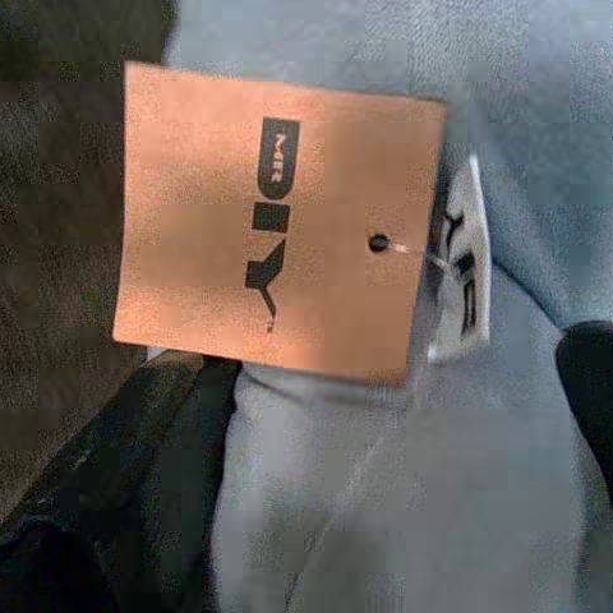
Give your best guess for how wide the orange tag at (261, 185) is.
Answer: 1.9 in.
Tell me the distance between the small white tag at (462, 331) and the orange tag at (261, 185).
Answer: 1.5 in.
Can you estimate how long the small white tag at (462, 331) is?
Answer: 1.2 in.
